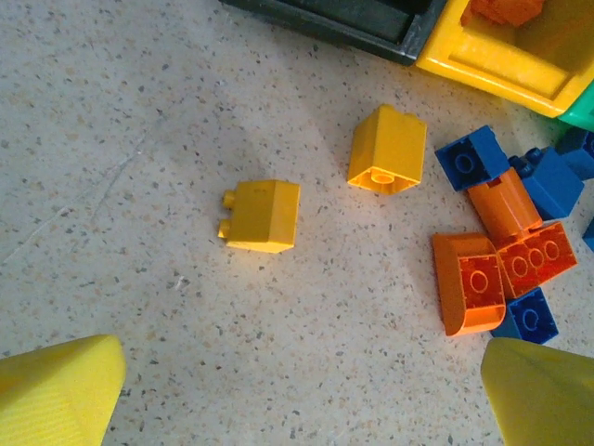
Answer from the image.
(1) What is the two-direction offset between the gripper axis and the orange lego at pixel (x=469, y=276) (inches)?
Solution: In gripper coordinates, pointing the fingers straight at the orange lego at pixel (x=469, y=276) calls for a shift of 3.9 in right and 2.1 in down.
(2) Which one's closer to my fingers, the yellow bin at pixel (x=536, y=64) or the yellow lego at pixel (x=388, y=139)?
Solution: The yellow lego, it's closer.
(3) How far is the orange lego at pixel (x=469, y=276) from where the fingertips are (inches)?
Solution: Something like 6.2 in.
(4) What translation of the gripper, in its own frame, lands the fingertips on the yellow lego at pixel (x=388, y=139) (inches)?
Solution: You'd move 1.8 in right, 0.9 in up and 5.2 in forward.
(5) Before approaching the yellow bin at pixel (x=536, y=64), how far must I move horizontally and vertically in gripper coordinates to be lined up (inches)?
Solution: Aligning the claw with the yellow bin at pixel (x=536, y=64) in the gripper's own frame takes 5.9 in right and 2.3 in up.
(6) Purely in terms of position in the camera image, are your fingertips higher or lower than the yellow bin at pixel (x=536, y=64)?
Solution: The fingertips are lower in the camera image.
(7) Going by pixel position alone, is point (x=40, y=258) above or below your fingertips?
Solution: In the image, point (x=40, y=258) is above the fingertips.
